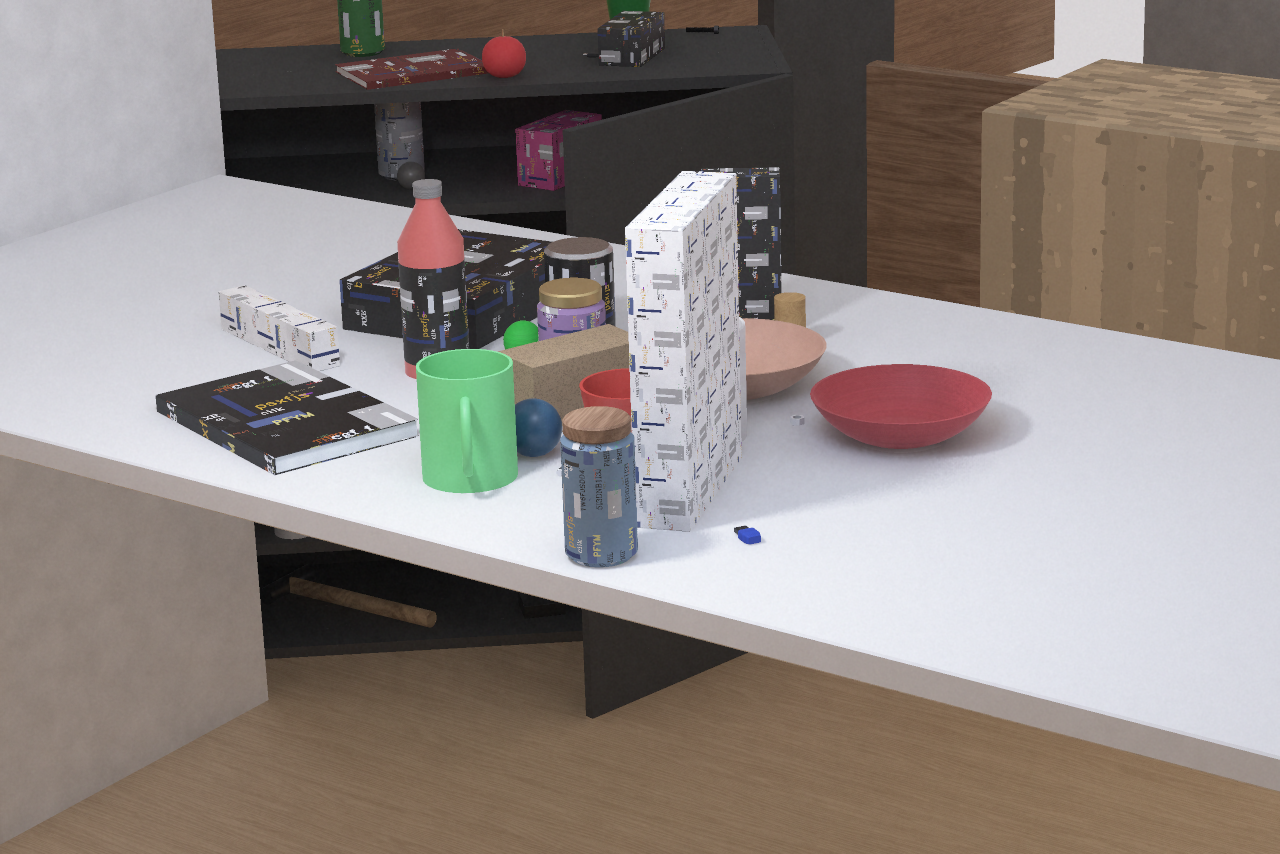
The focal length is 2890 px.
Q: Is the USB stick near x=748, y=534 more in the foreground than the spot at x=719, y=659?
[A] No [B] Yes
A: B
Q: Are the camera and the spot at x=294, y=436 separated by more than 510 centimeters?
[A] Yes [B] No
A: B
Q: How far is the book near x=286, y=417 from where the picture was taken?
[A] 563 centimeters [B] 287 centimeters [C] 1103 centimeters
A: B
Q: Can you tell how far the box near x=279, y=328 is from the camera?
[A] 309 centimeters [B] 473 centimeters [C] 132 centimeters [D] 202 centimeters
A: A
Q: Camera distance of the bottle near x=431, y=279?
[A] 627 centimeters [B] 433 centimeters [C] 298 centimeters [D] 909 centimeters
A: C
